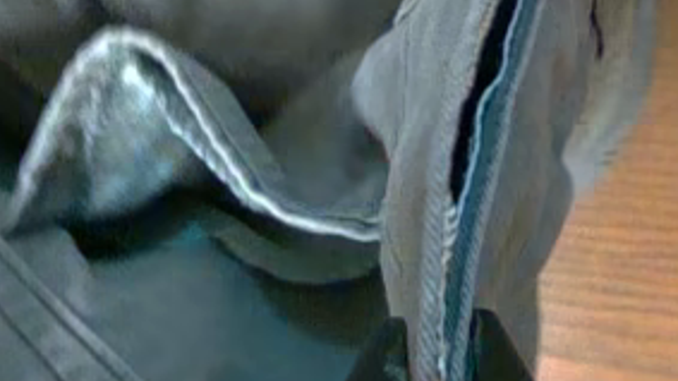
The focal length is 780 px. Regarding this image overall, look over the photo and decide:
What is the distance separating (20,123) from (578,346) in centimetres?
23.4

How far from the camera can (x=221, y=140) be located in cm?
29.2

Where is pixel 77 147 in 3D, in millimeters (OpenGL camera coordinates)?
(-96, 17, -303)

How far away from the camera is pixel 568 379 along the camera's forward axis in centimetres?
30.7

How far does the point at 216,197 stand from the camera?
1.015ft

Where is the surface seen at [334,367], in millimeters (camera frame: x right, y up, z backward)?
(0, -60, -278)

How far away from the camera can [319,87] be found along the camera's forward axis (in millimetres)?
297

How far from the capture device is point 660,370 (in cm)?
29.9

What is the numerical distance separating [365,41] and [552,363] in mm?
145

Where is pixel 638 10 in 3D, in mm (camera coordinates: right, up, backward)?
(115, 68, -282)

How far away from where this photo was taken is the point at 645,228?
11.59 inches

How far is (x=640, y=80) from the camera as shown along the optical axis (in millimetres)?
287

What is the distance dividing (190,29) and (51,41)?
54mm

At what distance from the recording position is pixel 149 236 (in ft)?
1.007

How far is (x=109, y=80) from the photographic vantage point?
299mm

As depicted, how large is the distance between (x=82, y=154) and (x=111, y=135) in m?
0.012

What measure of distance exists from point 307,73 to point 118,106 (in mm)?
72
